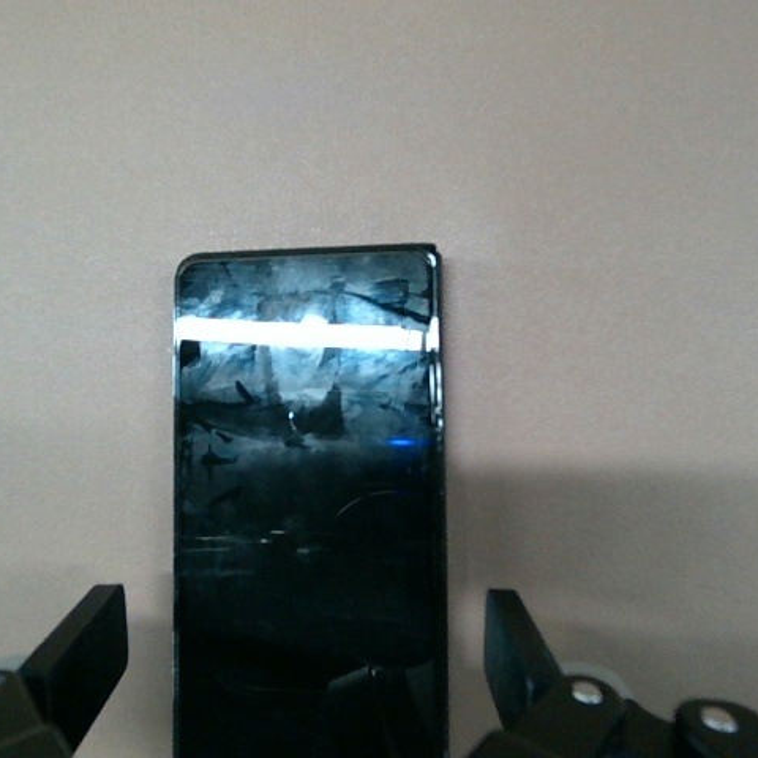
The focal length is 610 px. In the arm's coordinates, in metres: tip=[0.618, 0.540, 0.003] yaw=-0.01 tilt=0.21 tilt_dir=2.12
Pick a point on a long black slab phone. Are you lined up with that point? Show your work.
Long black slab phone: at (310, 507)
Going straight down, the gripper lands at: (311, 603)
Gap right in the image ≈ 0.001 m
Gap up in the image ≈ 0.027 m
Image right, in the arm's axes = (cos(yaw), sin(yaw)) = (cos(-0.01), sin(-0.01)) = (1.000, -0.010)
Image up, in the arm's axes = (-sin(yaw), cos(yaw)) = (0.010, 1.000)
Move = gap right × image right + gap up × image up = 0.001 × (1.000, -0.010) + 0.027 × (0.010, 1.000) = (0.001, 0.027) m
Goal = tip + move = (0.618, 0.540) + (0.001, 0.027) = (0.619, 0.567) m
Length of the move = √(0.001² + 0.027²) = 0.027 m
Lined up (within 0.02 m)? 0.027 ≥ 0.02, so no
